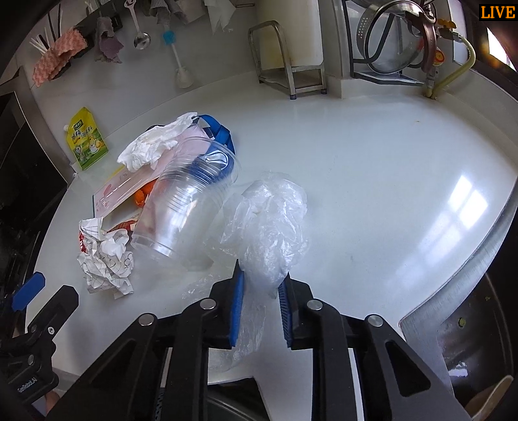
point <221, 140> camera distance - 227 millimeters
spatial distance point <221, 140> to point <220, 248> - 160 millimeters
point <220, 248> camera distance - 118 millimeters
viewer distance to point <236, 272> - 102 millimeters
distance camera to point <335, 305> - 111 millimeters
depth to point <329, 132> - 228 millimeters
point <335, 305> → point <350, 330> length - 45 millimeters
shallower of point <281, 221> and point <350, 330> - point <350, 330>
